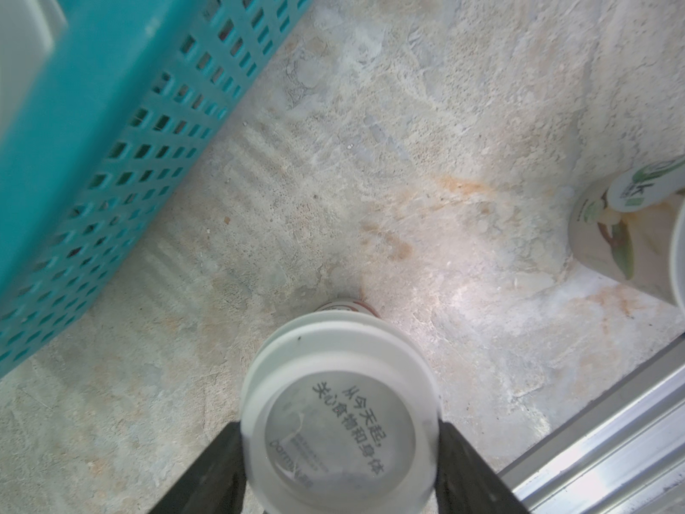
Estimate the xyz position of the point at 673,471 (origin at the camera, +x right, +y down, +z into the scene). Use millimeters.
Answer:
(193, 116, 161)

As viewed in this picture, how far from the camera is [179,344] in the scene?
0.164 m

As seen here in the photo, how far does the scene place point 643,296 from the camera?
0.147m

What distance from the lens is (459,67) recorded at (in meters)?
0.134

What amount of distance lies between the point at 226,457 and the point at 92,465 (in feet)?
0.614

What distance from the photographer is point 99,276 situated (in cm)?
13.8

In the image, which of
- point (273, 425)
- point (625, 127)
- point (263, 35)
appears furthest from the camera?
point (625, 127)

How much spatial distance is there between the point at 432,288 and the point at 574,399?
10.3 cm

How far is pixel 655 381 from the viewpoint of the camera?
153 mm

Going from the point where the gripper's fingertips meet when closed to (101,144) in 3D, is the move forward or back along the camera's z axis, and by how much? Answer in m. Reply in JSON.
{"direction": "back", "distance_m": 0.029}

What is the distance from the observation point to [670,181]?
97 mm

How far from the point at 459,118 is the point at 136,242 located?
175 mm

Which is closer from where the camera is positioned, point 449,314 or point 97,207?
point 97,207

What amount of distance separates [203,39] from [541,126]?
0.143m

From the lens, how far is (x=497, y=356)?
0.156 metres

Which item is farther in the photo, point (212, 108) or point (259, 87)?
point (259, 87)

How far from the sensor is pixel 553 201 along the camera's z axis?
5.58 inches

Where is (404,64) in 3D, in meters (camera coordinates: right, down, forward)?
(0.028, -0.082, 0.135)

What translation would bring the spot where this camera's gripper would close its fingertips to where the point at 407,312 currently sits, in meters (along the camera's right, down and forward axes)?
(0.034, -0.025, 0.061)

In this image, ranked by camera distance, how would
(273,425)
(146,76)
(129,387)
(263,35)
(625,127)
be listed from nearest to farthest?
(146,76) < (273,425) < (263,35) < (625,127) < (129,387)

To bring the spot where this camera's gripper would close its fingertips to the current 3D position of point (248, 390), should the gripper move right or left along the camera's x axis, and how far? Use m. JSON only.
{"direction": "left", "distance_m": 0.028}

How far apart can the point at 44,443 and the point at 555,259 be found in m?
0.324

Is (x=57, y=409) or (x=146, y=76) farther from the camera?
(x=57, y=409)

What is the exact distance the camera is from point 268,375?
0.081 m

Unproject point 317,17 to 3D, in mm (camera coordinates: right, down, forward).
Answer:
(-11, -100, 133)

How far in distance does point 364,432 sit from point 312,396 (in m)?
0.019

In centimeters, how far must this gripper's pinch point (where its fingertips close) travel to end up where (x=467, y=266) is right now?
9.8
